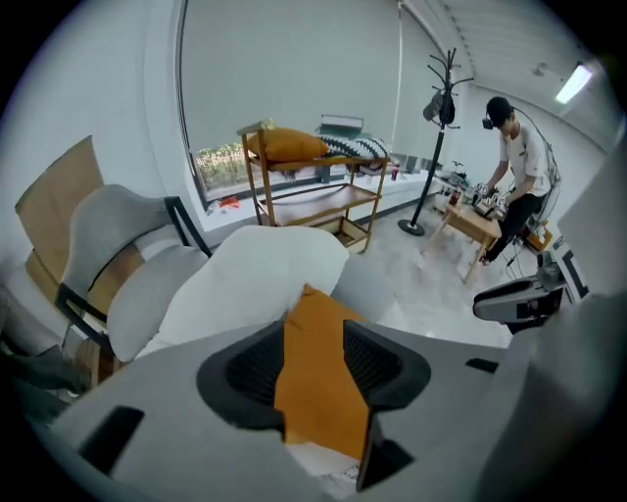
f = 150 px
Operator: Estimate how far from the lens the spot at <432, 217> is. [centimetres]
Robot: Around 159.6 cm
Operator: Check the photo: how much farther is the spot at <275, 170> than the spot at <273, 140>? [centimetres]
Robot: Around 6.5 cm
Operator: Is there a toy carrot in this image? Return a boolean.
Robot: False
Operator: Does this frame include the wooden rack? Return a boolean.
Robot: True
